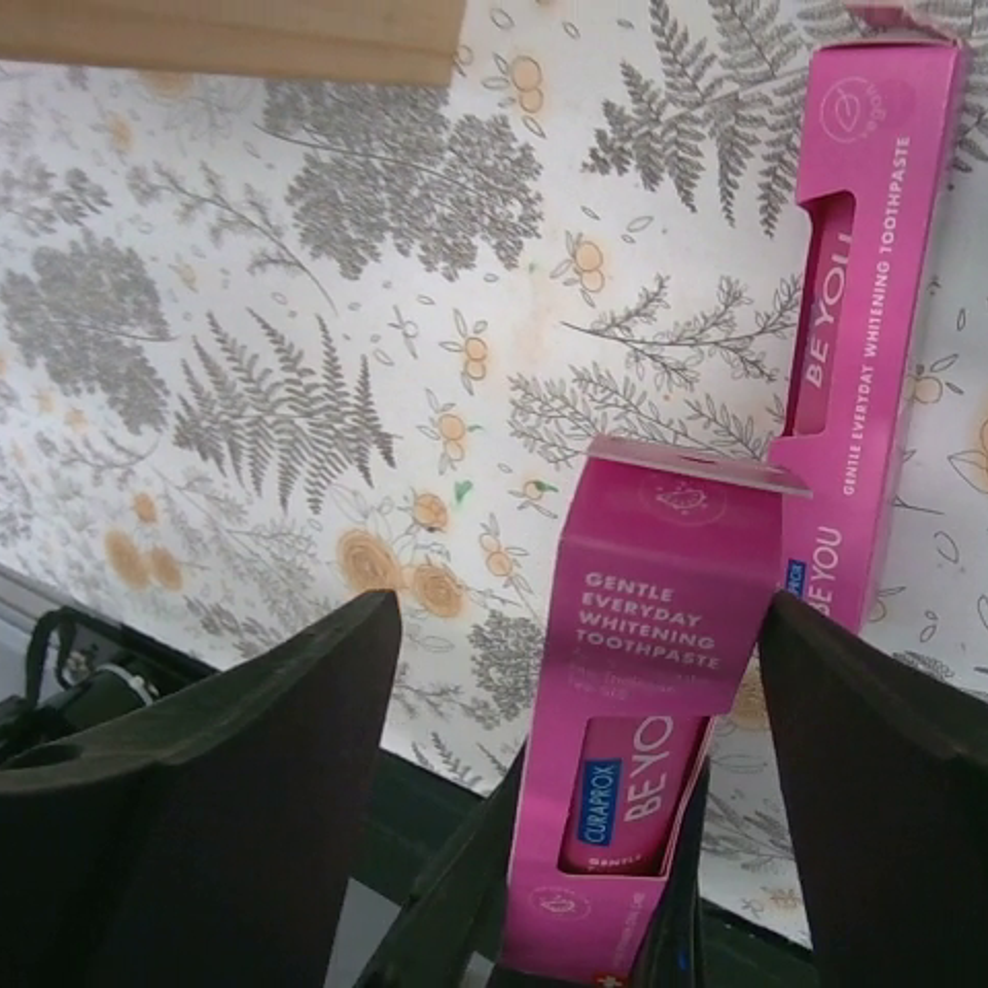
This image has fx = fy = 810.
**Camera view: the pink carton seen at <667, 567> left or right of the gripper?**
right

